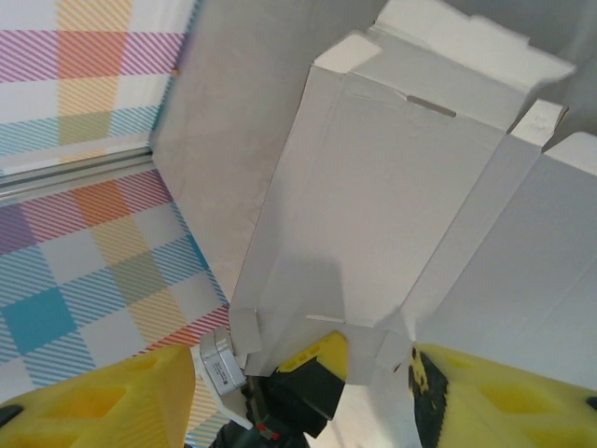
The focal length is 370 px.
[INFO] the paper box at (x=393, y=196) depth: 276 mm
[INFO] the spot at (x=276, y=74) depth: 436 mm
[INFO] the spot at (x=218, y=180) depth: 611 mm
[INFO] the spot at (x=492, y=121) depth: 250 mm
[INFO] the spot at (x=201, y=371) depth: 287 mm
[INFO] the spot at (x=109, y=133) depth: 695 mm
